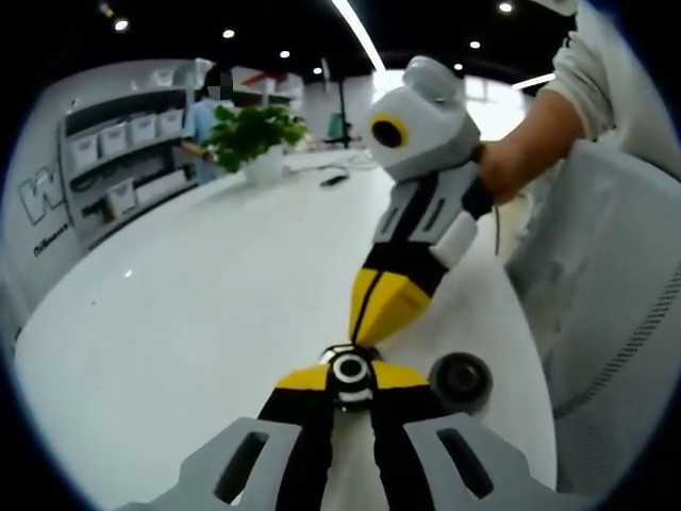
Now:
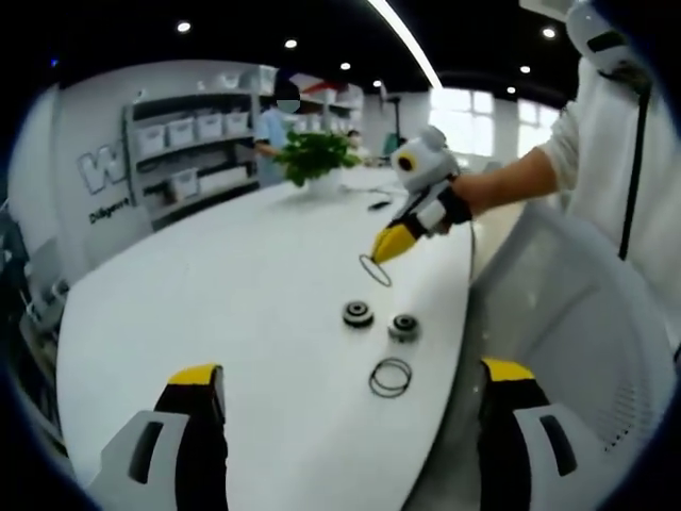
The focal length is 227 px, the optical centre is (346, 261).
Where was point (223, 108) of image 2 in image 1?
[159, 109]
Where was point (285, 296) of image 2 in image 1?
[207, 344]
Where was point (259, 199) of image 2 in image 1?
[192, 197]
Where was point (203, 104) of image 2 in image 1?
[138, 108]
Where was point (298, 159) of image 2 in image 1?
[231, 138]
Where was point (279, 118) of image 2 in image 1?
[210, 108]
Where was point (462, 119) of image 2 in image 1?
hidden
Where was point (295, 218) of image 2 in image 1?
[229, 210]
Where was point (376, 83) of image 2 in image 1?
[316, 70]
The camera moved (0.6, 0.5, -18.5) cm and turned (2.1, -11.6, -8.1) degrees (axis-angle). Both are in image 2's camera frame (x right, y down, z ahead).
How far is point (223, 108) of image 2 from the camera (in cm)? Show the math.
In image 1: (159, 109)
Lens distortion: too large to triangulate
Estimated depth: about 201.6 cm
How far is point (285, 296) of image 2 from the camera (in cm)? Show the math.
In image 1: (207, 344)
Lens distortion: too large to triangulate
Estimated depth: about 36.5 cm
